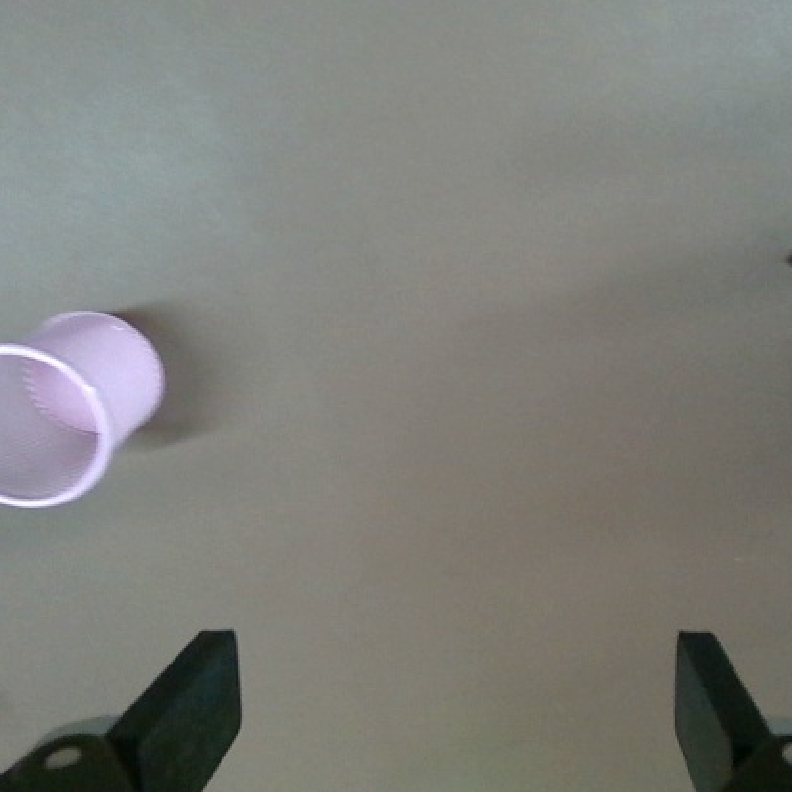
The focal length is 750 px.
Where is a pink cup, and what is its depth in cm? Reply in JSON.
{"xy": [23, 419], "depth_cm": 44.7}
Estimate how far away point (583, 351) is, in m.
0.509
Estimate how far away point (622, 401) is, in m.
0.524
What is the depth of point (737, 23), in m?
0.454
